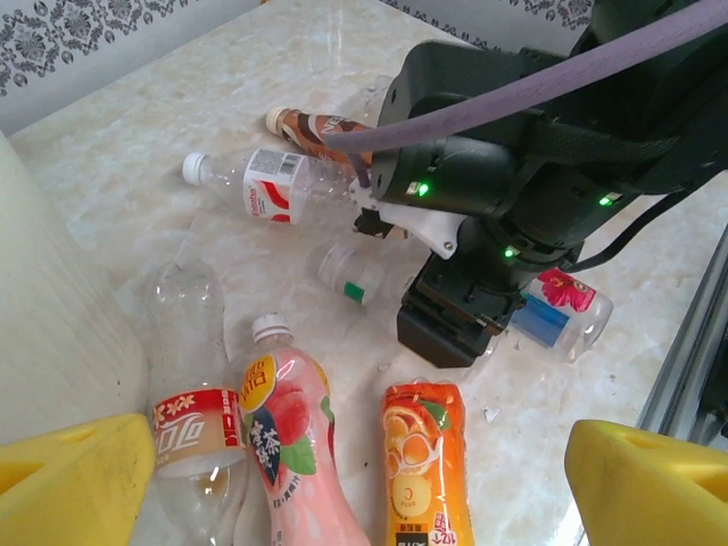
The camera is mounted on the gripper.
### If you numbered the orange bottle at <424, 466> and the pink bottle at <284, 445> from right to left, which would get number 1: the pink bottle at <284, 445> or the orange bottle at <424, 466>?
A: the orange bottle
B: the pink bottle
A

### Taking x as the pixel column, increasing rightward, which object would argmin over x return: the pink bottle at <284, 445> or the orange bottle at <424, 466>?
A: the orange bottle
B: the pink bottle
B

